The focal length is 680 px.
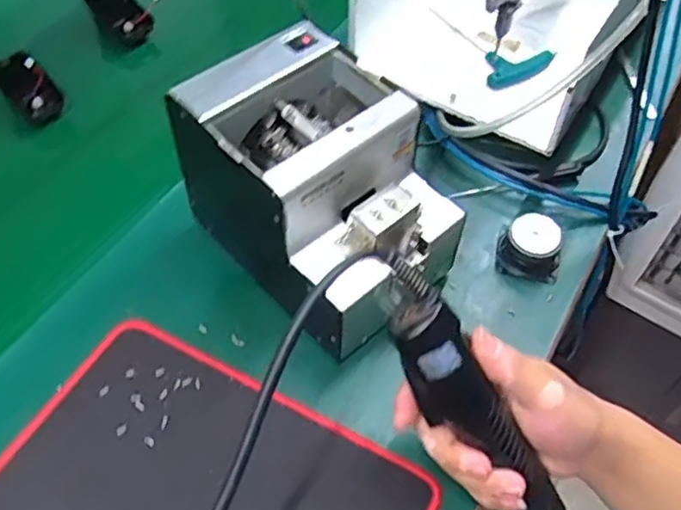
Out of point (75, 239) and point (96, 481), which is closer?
point (96, 481)

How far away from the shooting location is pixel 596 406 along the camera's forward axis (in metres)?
0.411

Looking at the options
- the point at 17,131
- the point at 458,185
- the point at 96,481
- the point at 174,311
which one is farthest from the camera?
the point at 17,131

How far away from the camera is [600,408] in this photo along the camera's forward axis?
16.27 inches

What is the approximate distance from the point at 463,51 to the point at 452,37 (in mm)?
18

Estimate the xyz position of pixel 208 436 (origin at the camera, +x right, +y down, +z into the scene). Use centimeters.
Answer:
(-9.0, 12.4, 46.8)

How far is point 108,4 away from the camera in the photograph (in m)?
0.723

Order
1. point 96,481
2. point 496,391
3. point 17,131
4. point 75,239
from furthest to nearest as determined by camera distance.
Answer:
point 75,239 → point 17,131 → point 96,481 → point 496,391

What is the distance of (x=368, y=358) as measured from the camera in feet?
1.657

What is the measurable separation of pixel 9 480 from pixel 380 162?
328 millimetres

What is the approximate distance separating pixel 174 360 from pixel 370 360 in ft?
0.472

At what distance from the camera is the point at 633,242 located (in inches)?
35.13

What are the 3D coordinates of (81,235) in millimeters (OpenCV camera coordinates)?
(-293, -23, 782)

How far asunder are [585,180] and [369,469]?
363 mm

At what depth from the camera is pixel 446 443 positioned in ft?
1.335

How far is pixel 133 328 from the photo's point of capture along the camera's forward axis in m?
0.519

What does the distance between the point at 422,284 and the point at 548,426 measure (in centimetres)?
12.3

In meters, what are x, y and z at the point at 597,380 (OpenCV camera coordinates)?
(0.416, 0.203, 1.080)

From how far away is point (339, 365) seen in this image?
1.688 ft

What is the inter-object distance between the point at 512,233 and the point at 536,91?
0.214 metres

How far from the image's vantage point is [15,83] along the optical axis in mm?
641

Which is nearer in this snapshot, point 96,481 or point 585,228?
point 96,481
